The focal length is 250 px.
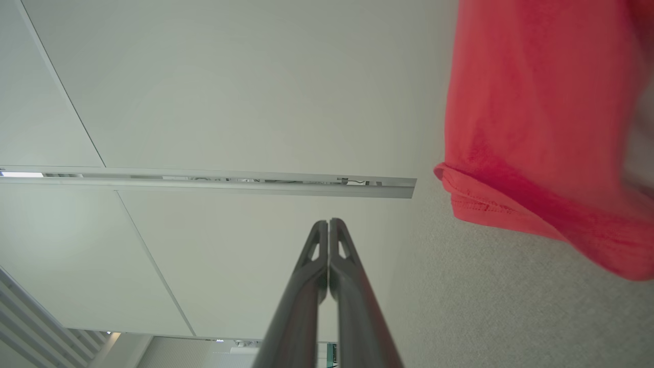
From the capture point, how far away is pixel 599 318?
0.440 ft

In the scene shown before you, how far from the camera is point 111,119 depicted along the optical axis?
68.5 cm

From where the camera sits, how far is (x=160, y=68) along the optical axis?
2.029 ft

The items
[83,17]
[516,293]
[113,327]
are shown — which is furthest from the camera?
[113,327]

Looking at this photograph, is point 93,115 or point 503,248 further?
point 93,115

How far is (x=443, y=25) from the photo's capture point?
55.3 centimetres

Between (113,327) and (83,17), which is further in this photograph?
(113,327)

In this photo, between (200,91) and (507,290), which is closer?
(507,290)

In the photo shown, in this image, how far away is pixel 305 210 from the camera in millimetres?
860

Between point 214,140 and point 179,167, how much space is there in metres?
0.16

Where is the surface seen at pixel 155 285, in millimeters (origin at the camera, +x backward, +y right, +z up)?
(-1037, -716, -339)

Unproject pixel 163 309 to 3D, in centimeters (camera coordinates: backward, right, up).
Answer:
(-112.9, -74.1, -48.1)

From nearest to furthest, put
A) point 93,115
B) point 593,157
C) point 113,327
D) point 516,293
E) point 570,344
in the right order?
point 593,157 < point 570,344 < point 516,293 < point 93,115 < point 113,327

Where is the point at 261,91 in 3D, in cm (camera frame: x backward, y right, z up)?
(-65.1, -16.9, 29.0)

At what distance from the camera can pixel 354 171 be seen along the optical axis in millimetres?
787

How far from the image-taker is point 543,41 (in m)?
0.12

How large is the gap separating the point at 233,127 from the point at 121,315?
1.10 meters

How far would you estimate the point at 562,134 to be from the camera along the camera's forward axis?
0.11m

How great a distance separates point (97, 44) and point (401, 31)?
726 millimetres

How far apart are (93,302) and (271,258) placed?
0.86 m

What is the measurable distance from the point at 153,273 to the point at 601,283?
4.097ft

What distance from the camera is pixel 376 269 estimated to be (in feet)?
3.35

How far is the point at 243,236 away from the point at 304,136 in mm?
450
